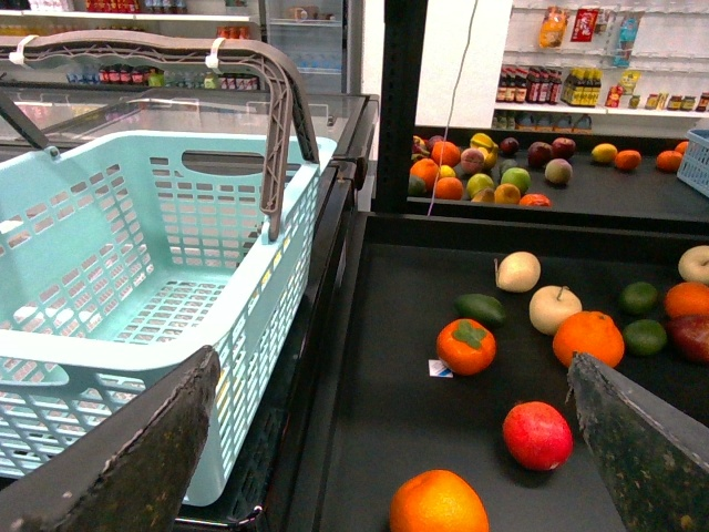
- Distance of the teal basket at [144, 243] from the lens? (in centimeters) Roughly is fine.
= 56
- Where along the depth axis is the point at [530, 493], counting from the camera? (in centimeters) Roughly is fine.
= 50
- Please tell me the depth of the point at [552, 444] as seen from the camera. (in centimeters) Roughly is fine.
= 50
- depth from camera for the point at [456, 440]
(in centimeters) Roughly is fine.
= 56
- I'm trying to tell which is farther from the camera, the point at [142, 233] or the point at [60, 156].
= point at [142, 233]
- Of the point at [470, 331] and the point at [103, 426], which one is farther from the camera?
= point at [470, 331]
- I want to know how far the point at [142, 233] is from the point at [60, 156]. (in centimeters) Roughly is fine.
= 14
